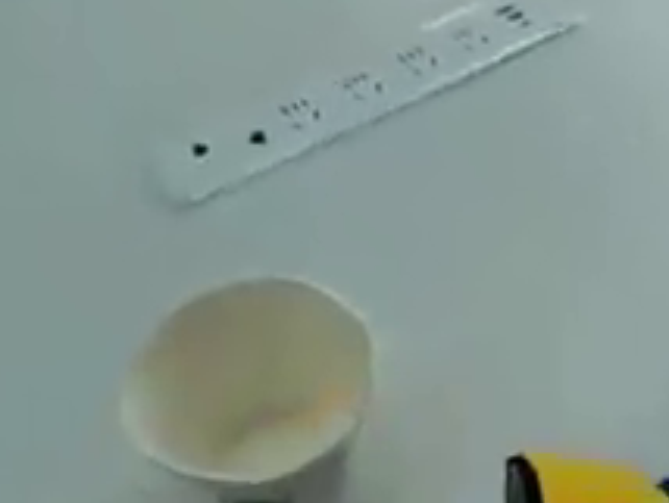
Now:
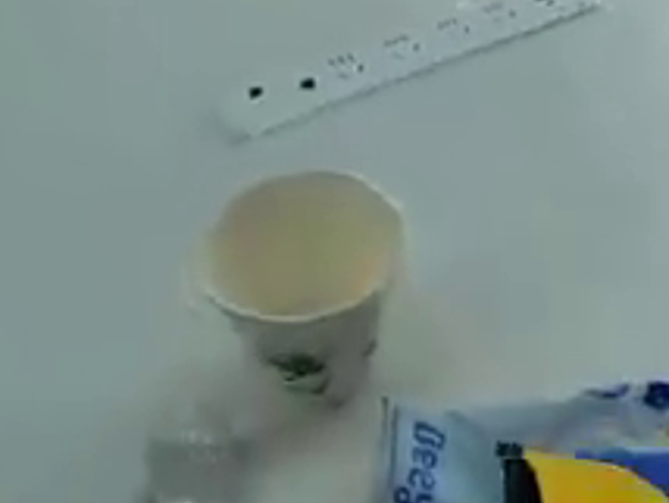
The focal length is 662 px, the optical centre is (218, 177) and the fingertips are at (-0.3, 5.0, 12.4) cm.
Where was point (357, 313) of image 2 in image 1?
[322, 459]
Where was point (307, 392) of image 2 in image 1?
out of view
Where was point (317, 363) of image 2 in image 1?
out of view
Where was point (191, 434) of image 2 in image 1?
out of view
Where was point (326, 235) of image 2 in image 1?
[281, 354]
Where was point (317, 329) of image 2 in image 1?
[275, 484]
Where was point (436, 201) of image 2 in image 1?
[403, 277]
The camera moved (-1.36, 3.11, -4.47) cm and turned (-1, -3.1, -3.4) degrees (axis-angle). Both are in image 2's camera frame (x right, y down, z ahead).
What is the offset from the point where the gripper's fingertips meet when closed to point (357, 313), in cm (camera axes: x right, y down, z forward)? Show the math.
Same point in image 1: (322, 459)
Lens distortion: too large to triangulate
Depth: about 21.0 cm
Right of the camera: about 4.6 cm
Down from the camera: about 4.5 cm
From the fingertips = (right, down, depth) - fingertips = (4.6, 4.5, 21.0) - (-0.3, 5.0, 12.4) = (4.9, -0.5, 8.6) cm
Between the fingers? no
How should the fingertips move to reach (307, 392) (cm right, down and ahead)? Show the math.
Same point in image 1: out of view, so can't triangulate
Depth: about 25.0 cm
Right of the camera: about 3.5 cm
Down from the camera: about 8.5 cm
From the fingertips = (right, down, depth) - fingertips = (3.5, 8.5, 25.0) - (-0.3, 5.0, 12.4) = (3.8, 3.5, 12.6) cm
Between the fingers? no
